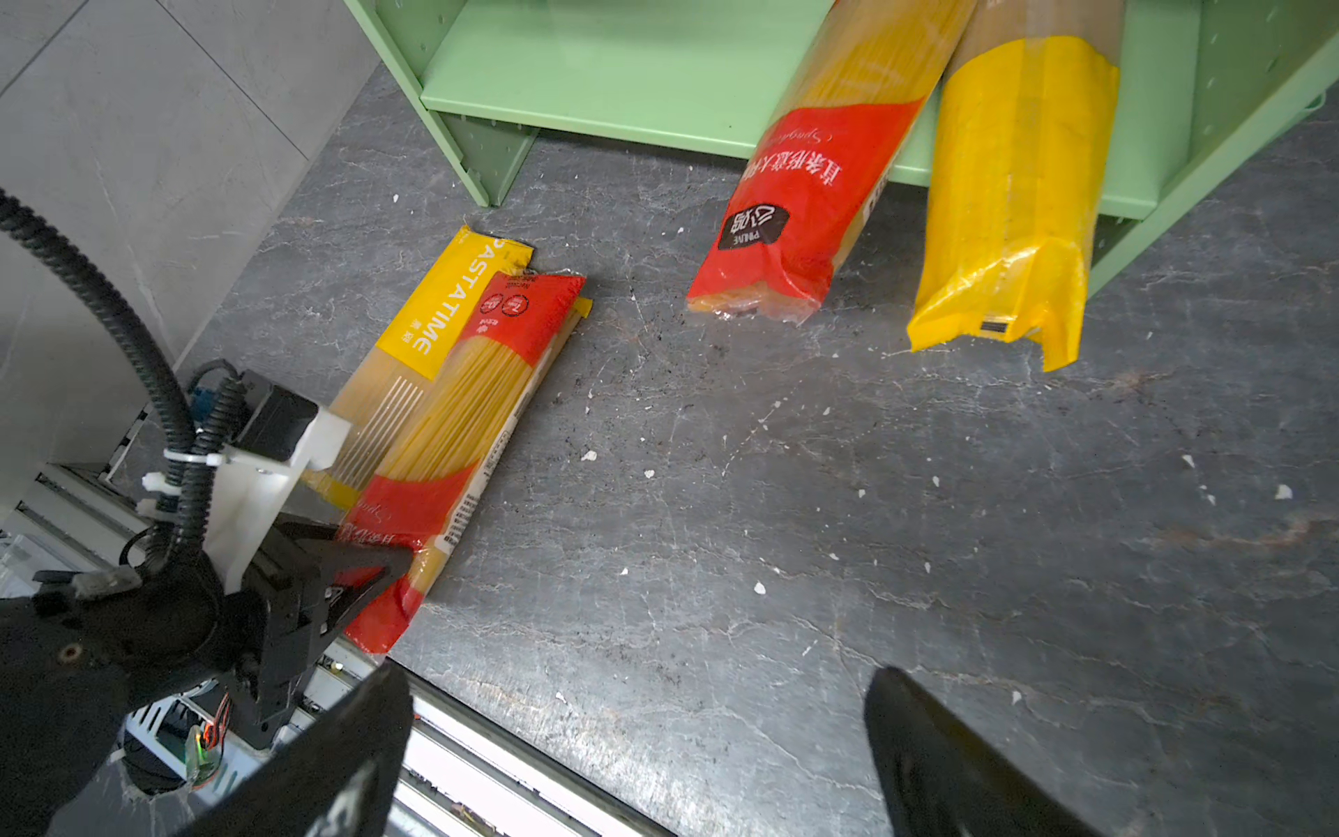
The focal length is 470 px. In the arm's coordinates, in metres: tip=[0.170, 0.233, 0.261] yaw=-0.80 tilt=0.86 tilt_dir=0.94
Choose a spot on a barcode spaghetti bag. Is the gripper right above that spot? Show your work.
Barcode spaghetti bag: at (806, 193)
Where the gripper would land: (715, 640)
Error right in the image ≈ 0.062 m
Error up in the image ≈ 0.192 m
Image right, in the arm's axes = (cos(yaw), sin(yaw)) = (cos(-0.80), sin(-0.80)) = (0.697, -0.717)
Image up, in the arm's axes = (-sin(yaw), cos(yaw)) = (0.717, 0.697)
Move = error right × image right + error up × image up = 0.062 × (0.697, -0.717) + 0.192 × (0.717, 0.697) = (0.181, 0.089) m
New position = tip + move = (0.170, 0.233) + (0.181, 0.089) = (0.351, 0.322) m
Length of the move = √(0.181² + 0.089²) = 0.202 m
Lined up (within 0.02 m)? 0.202 ≥ 0.02, so no
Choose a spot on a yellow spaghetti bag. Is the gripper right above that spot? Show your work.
Yellow spaghetti bag: at (1034, 77)
Where the gripper would land: (715, 640)
Error right in the image ≈ 0.174 m
Error up in the image ≈ 0.239 m
Image right, in the arm's axes = (cos(yaw), sin(yaw)) = (cos(-0.80), sin(-0.80)) = (0.697, -0.717)
Image up, in the arm's axes = (-sin(yaw), cos(yaw)) = (0.717, 0.697)
Move = error right × image right + error up × image up = 0.174 × (0.697, -0.717) + 0.239 × (0.717, 0.697) = (0.293, 0.042) m
New position = tip + move = (0.170, 0.233) + (0.293, 0.042) = (0.463, 0.275) m
Length of the move = √(0.293² + 0.042²) = 0.296 m
Lined up (within 0.02 m)? 0.296 ≥ 0.02, so no
